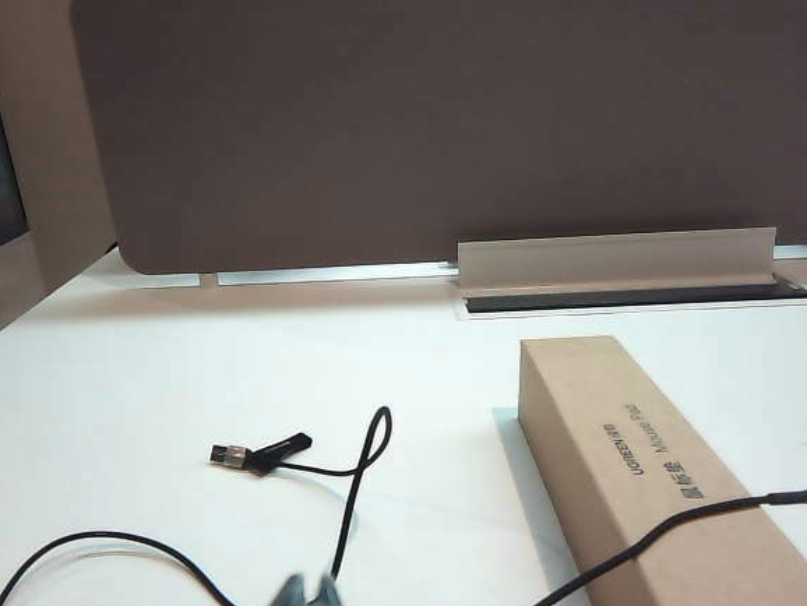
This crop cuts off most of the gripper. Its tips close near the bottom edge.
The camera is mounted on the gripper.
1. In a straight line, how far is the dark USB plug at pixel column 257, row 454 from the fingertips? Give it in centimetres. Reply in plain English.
Straight-line range from the fingertips to the dark USB plug at pixel column 257, row 454: 35.4 cm.
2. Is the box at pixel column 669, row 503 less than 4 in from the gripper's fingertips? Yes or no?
no
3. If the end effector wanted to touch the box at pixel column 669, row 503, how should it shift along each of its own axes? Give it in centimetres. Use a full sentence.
The fingertips will meet the box at pixel column 669, row 503 after a gripper-frame move of 14.0 cm right, 12.3 cm down and 14.9 cm forward.
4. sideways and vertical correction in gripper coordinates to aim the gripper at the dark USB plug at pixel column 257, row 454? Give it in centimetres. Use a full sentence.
The alignment correction needed for the dark USB plug at pixel column 257, row 454 in the gripper frame is 7.3 cm left and 20.5 cm down.
